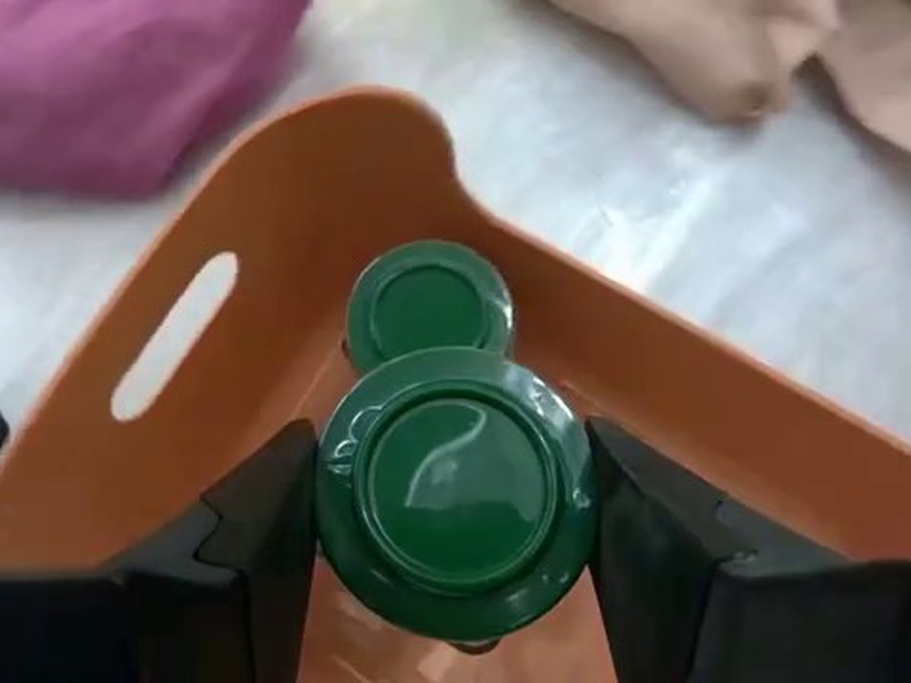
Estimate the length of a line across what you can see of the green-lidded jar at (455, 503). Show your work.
Real size ≈ 4.8 cm
Edge pixels: (455, 348), (455, 642)
Size in pixels = 642 - 348 = 294 px
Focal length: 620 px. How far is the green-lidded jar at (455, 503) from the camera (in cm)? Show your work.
Distance from the camera = focal length * real size / size in pixels = 620 * 4.8 / 294 = 10.1 cm
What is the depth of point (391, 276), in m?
0.172
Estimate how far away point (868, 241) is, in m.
0.276
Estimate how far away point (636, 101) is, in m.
0.299
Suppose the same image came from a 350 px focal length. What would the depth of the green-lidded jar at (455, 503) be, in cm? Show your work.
Distance from the camera = focal length * real size / size in pixels = 350 * 4.8 / 294 = 5.7 cm
